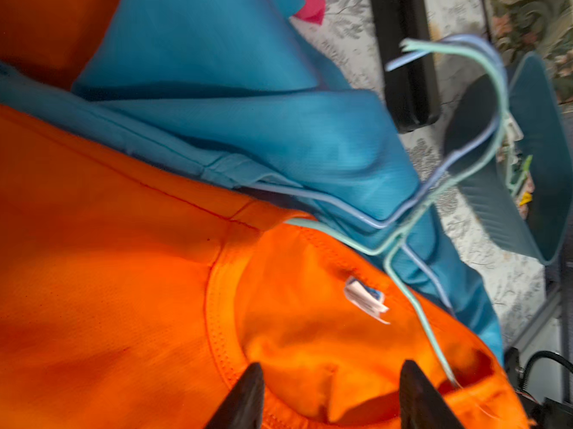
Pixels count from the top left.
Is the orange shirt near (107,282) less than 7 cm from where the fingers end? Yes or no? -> no
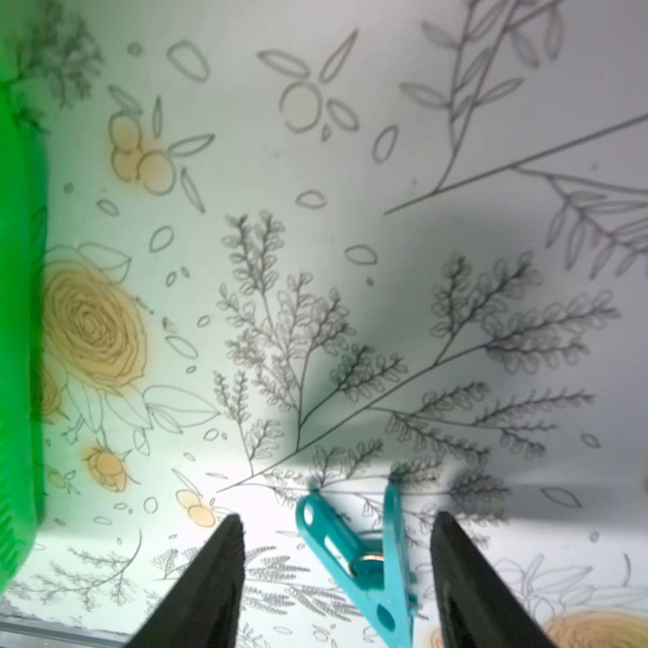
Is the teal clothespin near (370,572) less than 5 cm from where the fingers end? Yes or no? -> yes
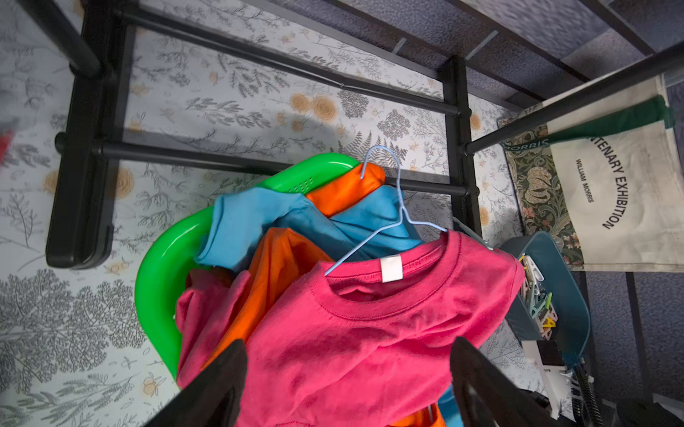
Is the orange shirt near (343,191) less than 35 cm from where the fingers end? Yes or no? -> yes
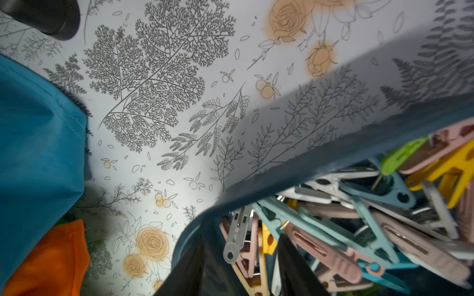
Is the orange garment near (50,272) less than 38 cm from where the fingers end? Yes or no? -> yes
